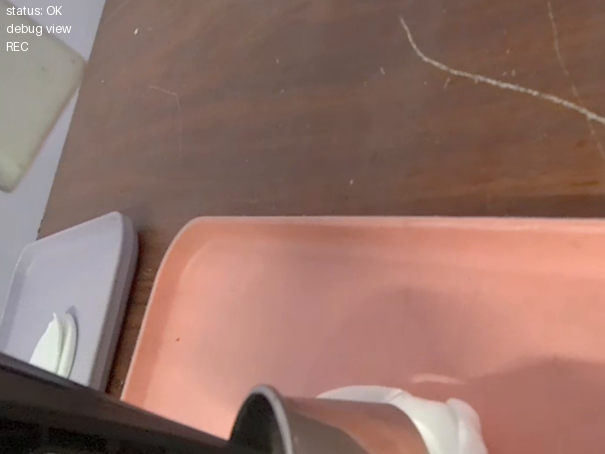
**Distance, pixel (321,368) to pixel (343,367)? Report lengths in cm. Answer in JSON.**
{"value_cm": 1.2}

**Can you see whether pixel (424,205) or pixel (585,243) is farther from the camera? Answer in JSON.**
{"value": "pixel (424,205)"}

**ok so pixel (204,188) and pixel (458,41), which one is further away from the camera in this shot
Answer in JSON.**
{"value": "pixel (204,188)"}

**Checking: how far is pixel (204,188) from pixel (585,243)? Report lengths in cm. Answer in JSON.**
{"value_cm": 23.4}

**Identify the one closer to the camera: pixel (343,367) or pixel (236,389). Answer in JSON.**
{"value": "pixel (343,367)"}

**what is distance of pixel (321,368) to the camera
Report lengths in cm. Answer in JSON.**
{"value_cm": 20.1}

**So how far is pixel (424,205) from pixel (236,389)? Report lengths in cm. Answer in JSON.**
{"value_cm": 10.9}

